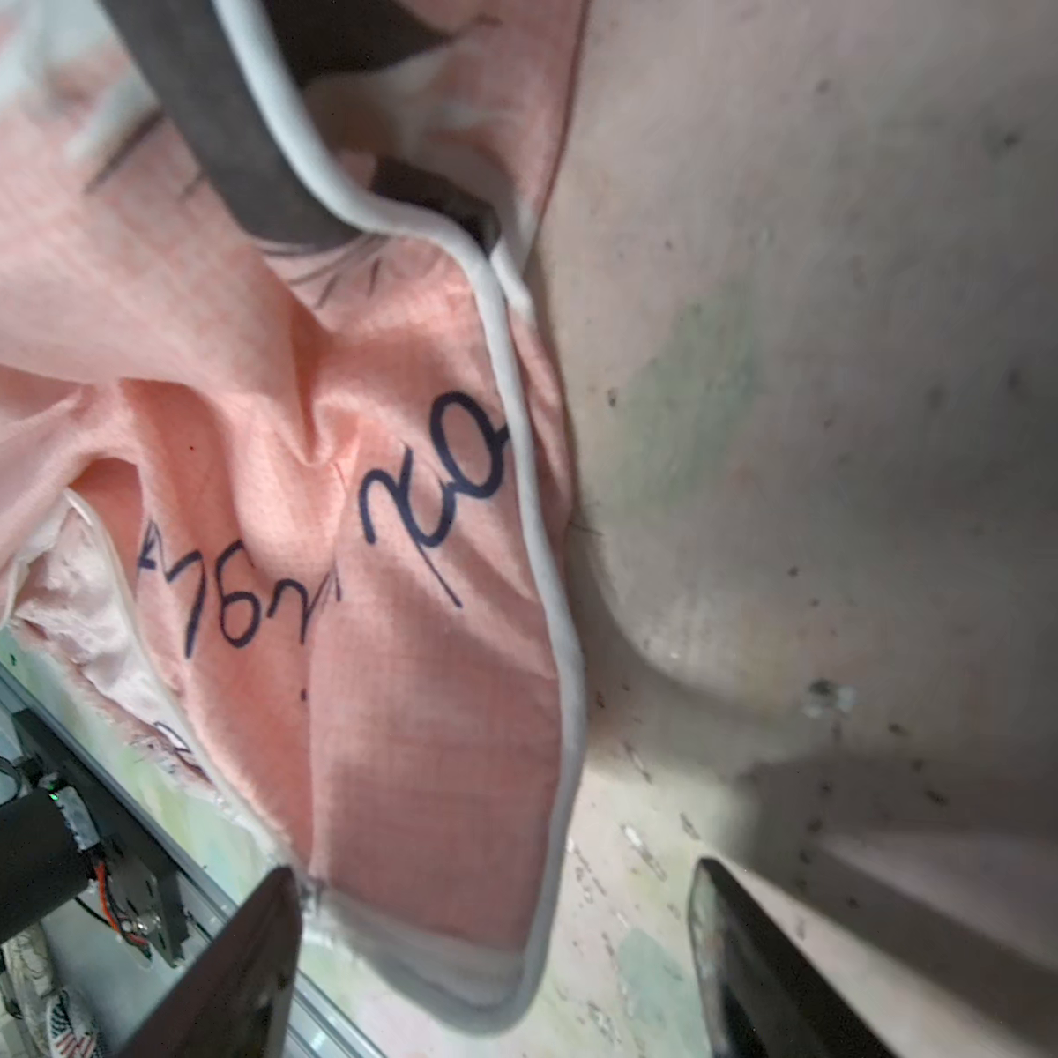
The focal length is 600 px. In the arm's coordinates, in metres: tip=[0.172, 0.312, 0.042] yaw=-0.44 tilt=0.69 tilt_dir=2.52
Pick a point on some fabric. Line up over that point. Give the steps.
Fabric: at (157, 431)
Going straight down, the gripper lands at: (504, 854)
Offset right in the image ≈ -0.099 m
Offset up in the image ≈ 0.055 m
Image right, in the arm's axes = (cos(yaw), sin(yaw)) = (cos(-0.44), sin(-0.44)) = (0.905, -0.426)
Image up, in the arm's axes = (-sin(yaw), cos(yaw)) = (0.426, 0.905)
Move = offset right × image right + offset up × image up = -0.099 × (0.905, -0.426) + 0.055 × (0.426, 0.905) = (-0.066, 0.092) m
Target = tip + move = (0.172, 0.312) + (-0.066, 0.092) = (0.106, 0.404) m
Length of the move = √((-0.066)² + 0.092²) = 0.113 m
Already lined up (within 0.02 m)? 0.113 ≥ 0.02, so no
